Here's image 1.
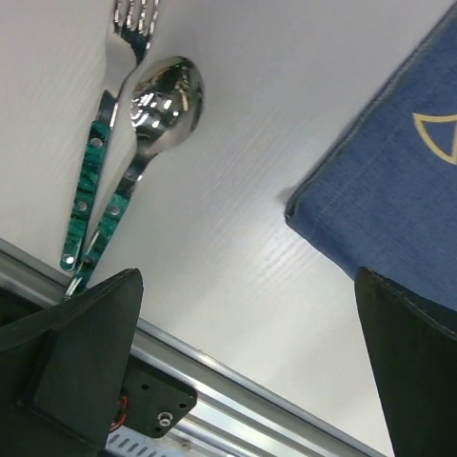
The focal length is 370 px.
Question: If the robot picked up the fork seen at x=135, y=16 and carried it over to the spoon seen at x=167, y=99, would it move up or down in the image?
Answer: down

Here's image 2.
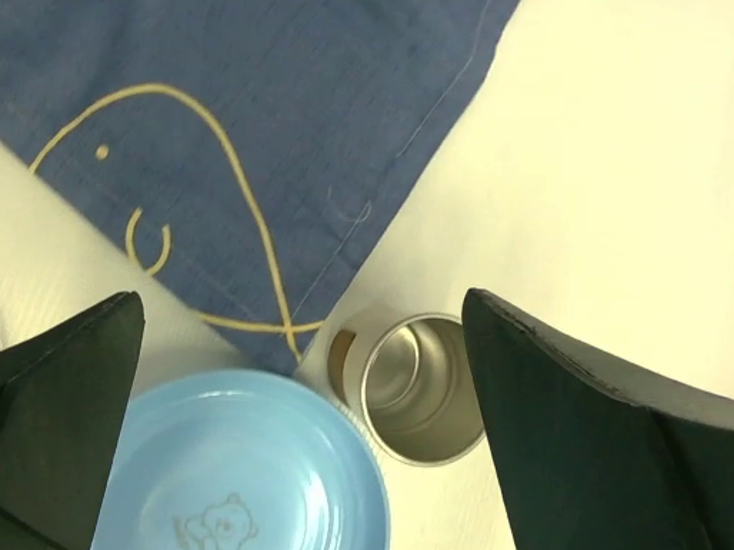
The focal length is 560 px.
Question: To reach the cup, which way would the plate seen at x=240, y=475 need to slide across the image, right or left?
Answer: right

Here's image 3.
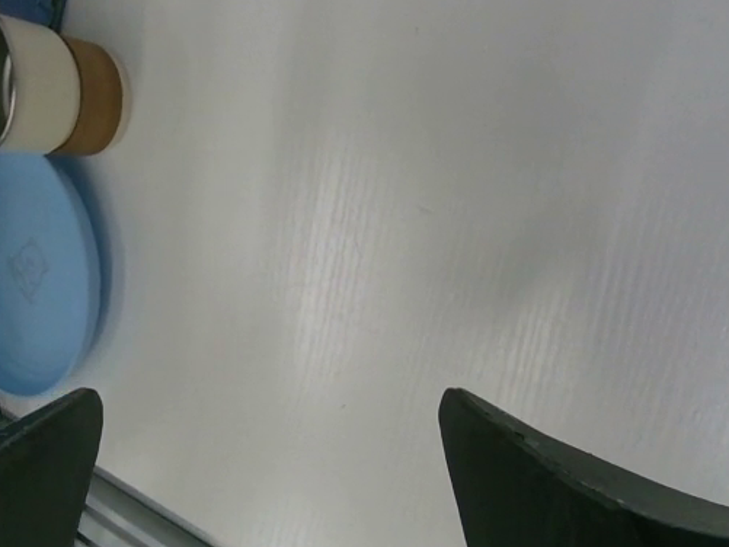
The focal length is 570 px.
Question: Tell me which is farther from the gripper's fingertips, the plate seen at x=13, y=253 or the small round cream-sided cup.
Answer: the plate

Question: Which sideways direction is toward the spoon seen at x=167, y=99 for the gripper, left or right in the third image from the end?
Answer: left

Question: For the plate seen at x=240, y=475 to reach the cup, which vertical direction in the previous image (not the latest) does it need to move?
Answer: up

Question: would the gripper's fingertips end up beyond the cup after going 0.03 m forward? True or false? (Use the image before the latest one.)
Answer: false

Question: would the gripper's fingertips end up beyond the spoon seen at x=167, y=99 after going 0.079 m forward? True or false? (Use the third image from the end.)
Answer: false

